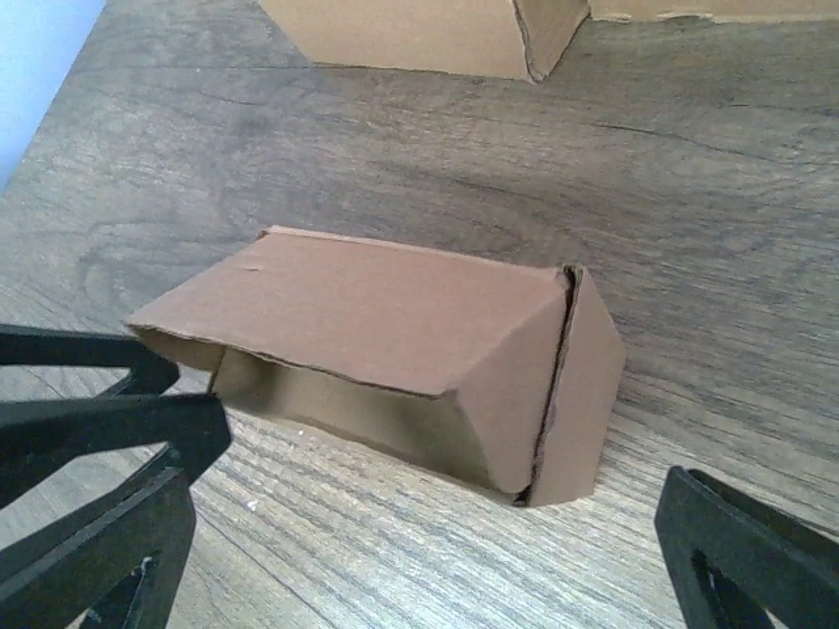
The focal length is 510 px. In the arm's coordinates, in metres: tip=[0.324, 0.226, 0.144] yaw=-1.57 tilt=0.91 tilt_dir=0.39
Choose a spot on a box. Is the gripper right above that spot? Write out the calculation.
Box: at (467, 367)
Going straight down, the gripper lands at: (565, 509)
Offset right in the image ≈ 0.009 m, after correcting for the viewing angle (in raw pixels, the point is left of the landing spot)
Offset up in the image ≈ 0.024 m
Image right, in the arm's axes = (cos(yaw), sin(yaw)) = (cos(-1.57), sin(-1.57)) = (0.001, -1.000)
Image up, in the arm's axes = (-sin(yaw), cos(yaw)) = (1.000, 0.001)
Move = offset right × image right + offset up × image up = 0.009 × (0.001, -1.000) + 0.024 × (1.000, 0.001) = (0.024, -0.009) m
Target = tip + move = (0.324, 0.226) + (0.024, -0.009) = (0.348, 0.217) m
Length of the move = √(0.024² + (-0.009)²) = 0.026 m
Lined up (within 0.02 m)? 0.026 ≥ 0.02, so no
